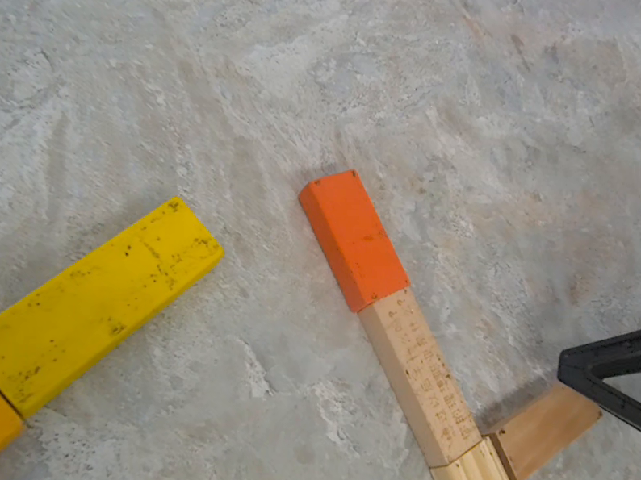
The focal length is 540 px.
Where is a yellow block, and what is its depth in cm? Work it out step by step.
Pixel: (36, 348)
Edge pixels: (69, 267), (125, 338)
Apparent size = √((125 - 69)² + (338 - 267)²) = 90 px
Actual size ≈ 3.0 cm
Distance from the camera = focal length · actual size / apparent size = 540 · 3.0 / 90 = 18.0 cm
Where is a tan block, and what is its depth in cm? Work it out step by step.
Pixel: (397, 327)
Edge pixels: (394, 391), (447, 365)
Apparent size = √((447 - 394)² + (391 - 365)²) = 59 px
Actual size ≈ 2.8 cm
Distance from the camera = focal length · actual size / apparent size = 540 · 2.8 / 59 = 25.6 cm
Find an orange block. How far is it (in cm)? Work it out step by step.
Pixel: (338, 206)
Edge pixels: (323, 178), (381, 298)
Apparent size = √((381 - 323)² + (298 - 178)²) = 133 px
Actual size ≈ 5.9 cm
Distance from the camera = focal length · actual size / apparent size = 540 · 5.9 / 133 = 24.0 cm
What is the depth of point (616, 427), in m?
0.316
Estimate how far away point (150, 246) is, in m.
0.206
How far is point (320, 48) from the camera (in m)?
0.302
